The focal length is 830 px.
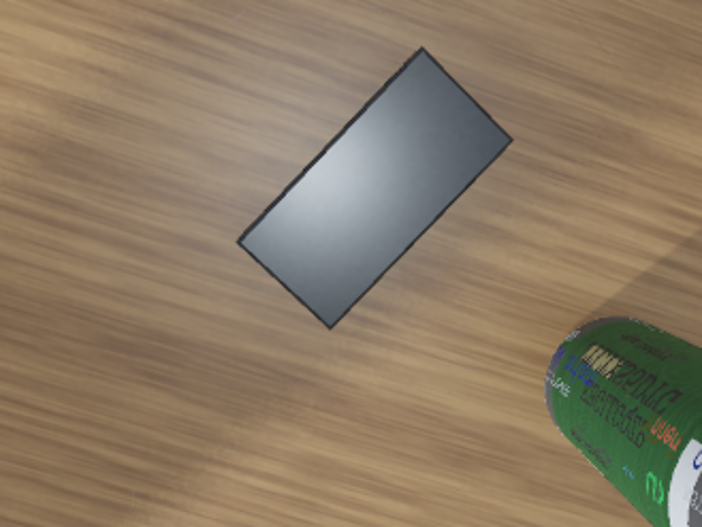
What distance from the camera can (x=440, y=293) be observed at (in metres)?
0.31

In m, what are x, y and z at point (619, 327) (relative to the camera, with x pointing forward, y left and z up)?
(0.293, -0.095, -0.023)

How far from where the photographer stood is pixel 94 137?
29.5 cm

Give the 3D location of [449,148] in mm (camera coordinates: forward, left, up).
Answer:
(278, -33, 38)

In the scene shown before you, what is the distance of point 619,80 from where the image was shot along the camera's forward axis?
30.5 cm

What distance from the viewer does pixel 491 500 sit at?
32.2cm

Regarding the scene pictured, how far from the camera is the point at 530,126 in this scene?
0.30 m

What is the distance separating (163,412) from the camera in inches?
12.16

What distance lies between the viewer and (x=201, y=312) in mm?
305

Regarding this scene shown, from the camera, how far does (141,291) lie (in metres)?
0.30
